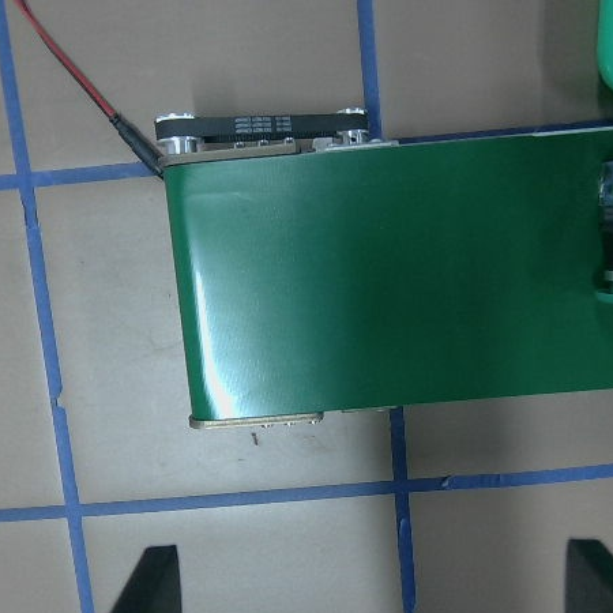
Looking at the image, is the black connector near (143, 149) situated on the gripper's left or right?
left
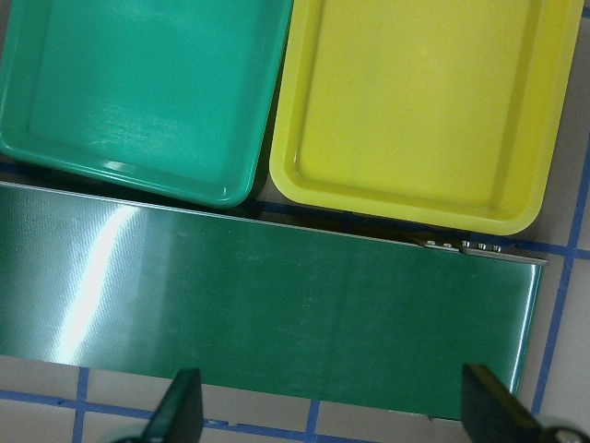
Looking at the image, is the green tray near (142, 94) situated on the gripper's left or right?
left
